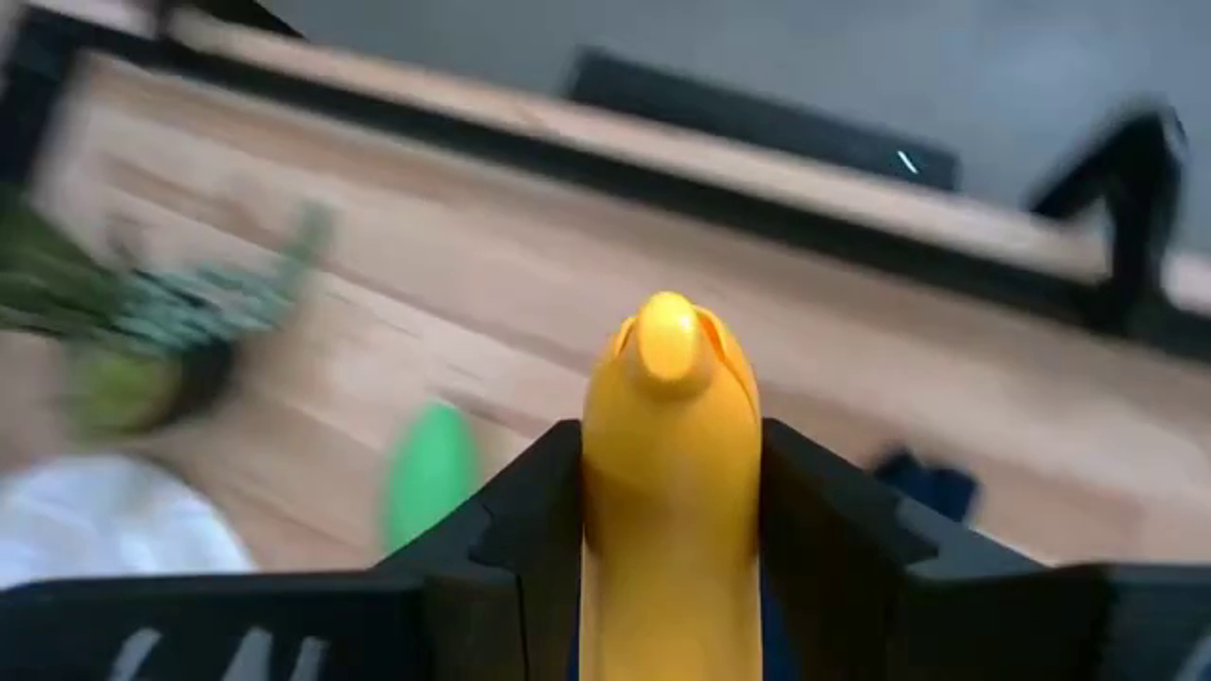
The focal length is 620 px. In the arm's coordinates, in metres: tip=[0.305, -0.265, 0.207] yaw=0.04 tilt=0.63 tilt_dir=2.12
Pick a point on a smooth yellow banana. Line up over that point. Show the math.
Smooth yellow banana: pixel (666, 475)
Going straight down, the gripper lands at: (676, 446)
Error right in the image ≈ 0.004 m
Error up in the image ≈ -0.004 m
Image right, in the arm's axes = (cos(yaw), sin(yaw)) = (cos(0.04), sin(0.04)) = (0.999, 0.040)
Image up, in the arm's axes = (-sin(yaw), cos(yaw)) = (-0.040, 0.999)
Move = error right × image right + error up × image up = 0.004 × (0.999, 0.040) + (-0.004) × (-0.040, 0.999) = (0.004, -0.004) m
New position = tip + move = (0.305, -0.265) + (0.004, -0.004) = (0.309, -0.269) m
Distance to move = √(0.004² + (-0.004)²) = 0.006 m
Lined up before moving (within 0.02 m)? 0.006 < 0.02, so yes
